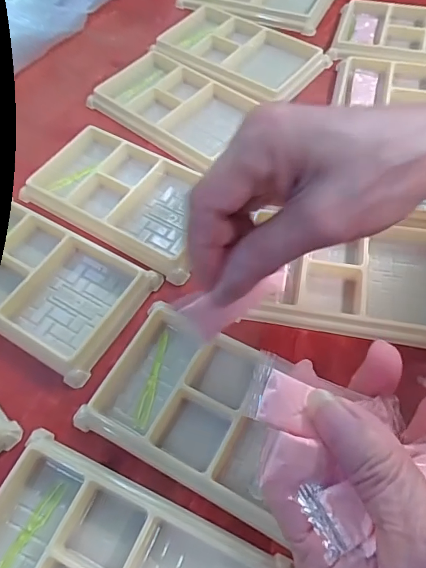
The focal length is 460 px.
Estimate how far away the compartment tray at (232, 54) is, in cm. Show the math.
Edge pixels: (169, 29), (310, 83)
Real size ≈ 12.7 cm
Apparent size = √((310 − 169)² + (83 − 29)²) = 151 px
Depth = focal length × real size ÷ apparent size = 460 × 12.7 ÷ 151 = 38.7 cm
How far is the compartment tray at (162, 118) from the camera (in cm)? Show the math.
Edge pixels: (106, 79), (224, 149)
Real size ≈ 10.6 cm
Apparent size = √((224 − 106)² + (149 − 79)²) = 137 px
Depth = focal length × real size ÷ apparent size = 460 × 10.6 ÷ 137 = 35.6 cm
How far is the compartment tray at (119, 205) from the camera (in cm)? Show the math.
Edge pixels: (24, 184), (189, 276)
Real size ≈ 12.8 cm
Apparent size = √((189 − 24)² + (276 − 184)²) = 189 px
Depth = focal length × real size ÷ apparent size = 460 × 12.8 ÷ 189 = 31.2 cm
